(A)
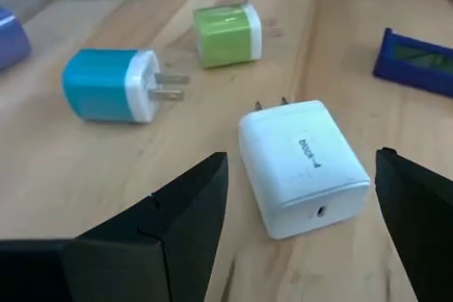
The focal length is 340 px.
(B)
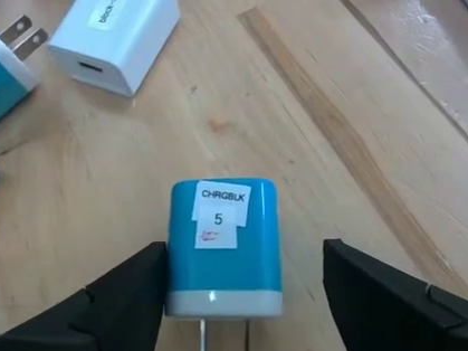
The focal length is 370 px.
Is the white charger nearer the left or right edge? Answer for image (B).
Left
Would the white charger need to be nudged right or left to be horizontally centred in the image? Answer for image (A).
Left
